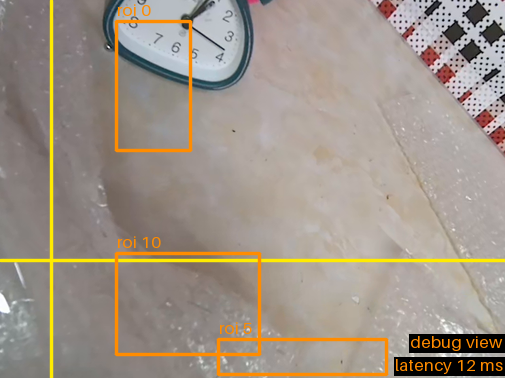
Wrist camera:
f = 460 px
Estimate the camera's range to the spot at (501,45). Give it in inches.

19.9 inches

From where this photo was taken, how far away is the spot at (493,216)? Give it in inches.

16.2 inches

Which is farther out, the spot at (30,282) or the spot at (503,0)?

the spot at (503,0)

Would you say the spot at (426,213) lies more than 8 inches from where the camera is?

yes

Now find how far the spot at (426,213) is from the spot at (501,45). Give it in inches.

10.0 inches

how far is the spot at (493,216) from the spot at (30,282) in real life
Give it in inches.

15.4 inches

